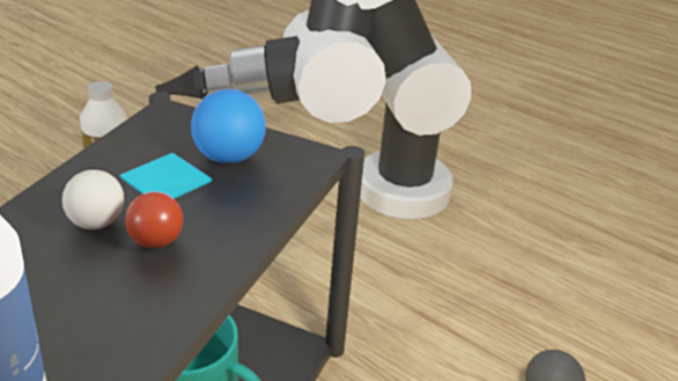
How much distance separates the camera from the ball @ [93, 199]? No need to be exact. Tell me briefly.
The distance from the camera to the ball @ [93, 199] is 52 centimeters.
camera to the tile @ [166, 176] distance pls
No need to be exact. Tell me briefly.
From the viewpoint of this photo, the tile @ [166, 176] is 61 centimeters away.
Depth to the spot at [306, 334], please. No need to be exact. Tell me briefly.
Seen from the camera, the spot at [306, 334] lies at a depth of 80 centimeters.
Please report the distance between the lens and the spot at [677, 146]. No need to be exact. Tell me briefly.
The distance between the lens and the spot at [677, 146] is 121 centimeters.
